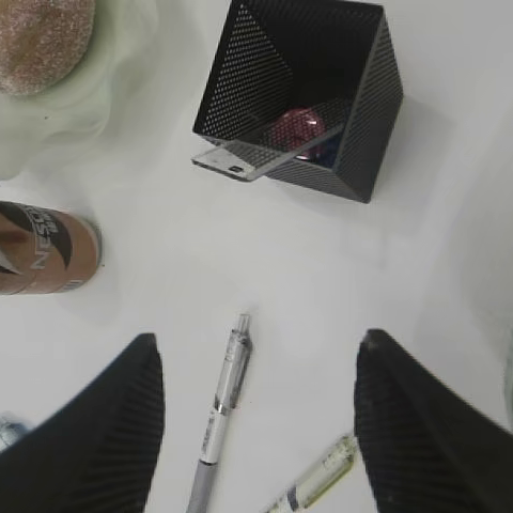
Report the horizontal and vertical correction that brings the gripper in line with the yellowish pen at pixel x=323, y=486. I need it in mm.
Right 41 millimetres; down 191 millimetres.

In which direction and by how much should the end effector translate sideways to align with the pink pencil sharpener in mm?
Right 26 millimetres.

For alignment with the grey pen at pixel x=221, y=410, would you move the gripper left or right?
Left.

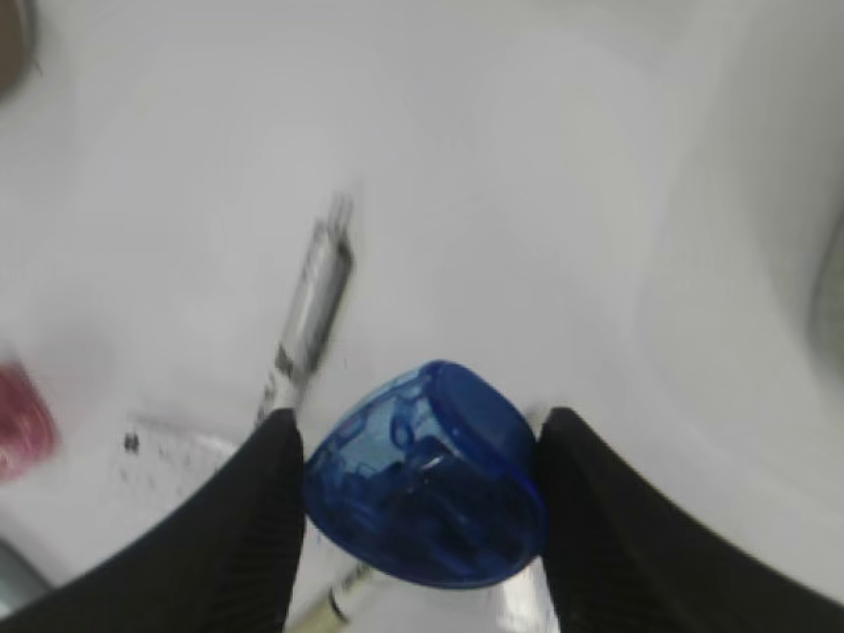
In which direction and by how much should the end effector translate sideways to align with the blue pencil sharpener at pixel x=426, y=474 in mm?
Right 1 millimetre.

